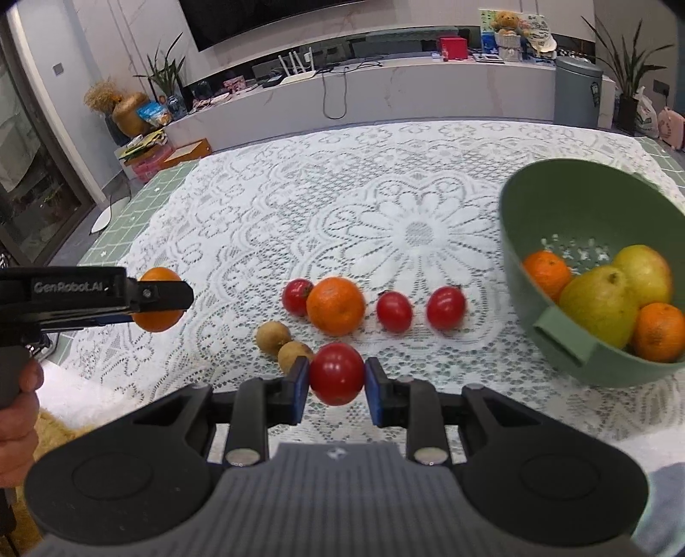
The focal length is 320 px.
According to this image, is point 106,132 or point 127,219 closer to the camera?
point 127,219

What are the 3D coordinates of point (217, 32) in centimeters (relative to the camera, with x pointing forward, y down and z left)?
(138.7, -156.0, 73.3)

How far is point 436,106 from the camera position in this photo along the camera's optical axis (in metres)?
1.435

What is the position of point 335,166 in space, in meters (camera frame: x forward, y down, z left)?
(0.446, -0.178, 0.002)

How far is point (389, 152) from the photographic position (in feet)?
1.446

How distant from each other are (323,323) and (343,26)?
6.216ft

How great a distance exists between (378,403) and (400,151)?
0.415m

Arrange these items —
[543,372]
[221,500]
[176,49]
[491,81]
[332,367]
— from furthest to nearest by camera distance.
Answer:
1. [176,49]
2. [491,81]
3. [543,372]
4. [332,367]
5. [221,500]

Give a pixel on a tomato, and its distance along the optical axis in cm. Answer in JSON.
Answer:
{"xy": [337, 374], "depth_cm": 13.7}

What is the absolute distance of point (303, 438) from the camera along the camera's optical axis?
20.4 centimetres

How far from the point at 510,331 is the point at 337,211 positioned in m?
0.235

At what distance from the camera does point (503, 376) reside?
19.7 centimetres

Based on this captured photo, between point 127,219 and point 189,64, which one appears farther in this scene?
point 189,64

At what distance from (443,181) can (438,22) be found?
1.656 metres

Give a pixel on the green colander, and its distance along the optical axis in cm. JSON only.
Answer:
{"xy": [557, 326], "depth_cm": 12.6}

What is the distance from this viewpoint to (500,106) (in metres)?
1.327

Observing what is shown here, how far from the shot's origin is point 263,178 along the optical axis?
0.479 meters

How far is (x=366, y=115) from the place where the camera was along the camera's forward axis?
156.8 cm

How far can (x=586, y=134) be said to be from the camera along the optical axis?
1.271 ft
